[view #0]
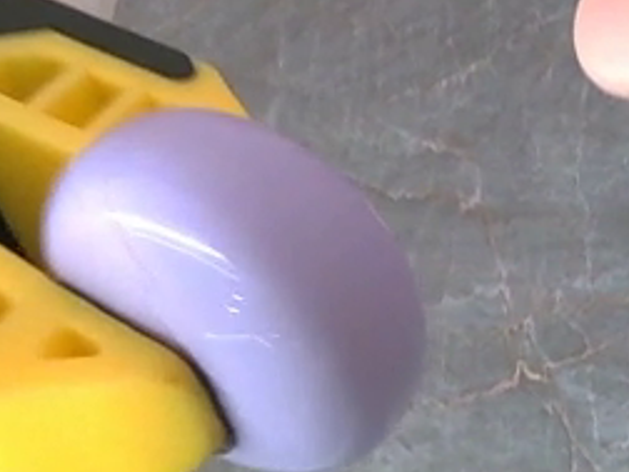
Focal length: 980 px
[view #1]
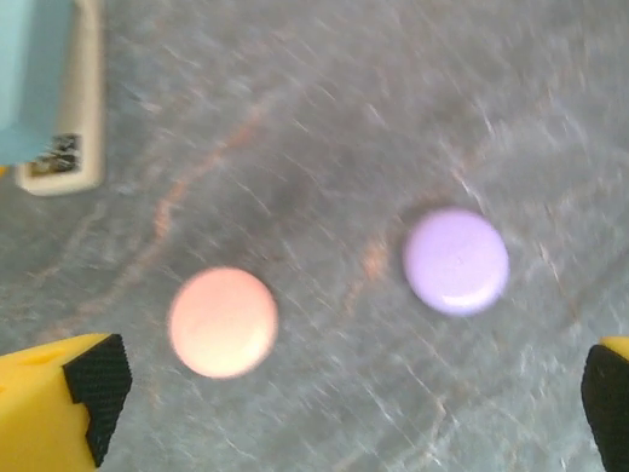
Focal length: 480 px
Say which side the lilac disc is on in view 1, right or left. right
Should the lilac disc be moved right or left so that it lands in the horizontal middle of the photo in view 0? right
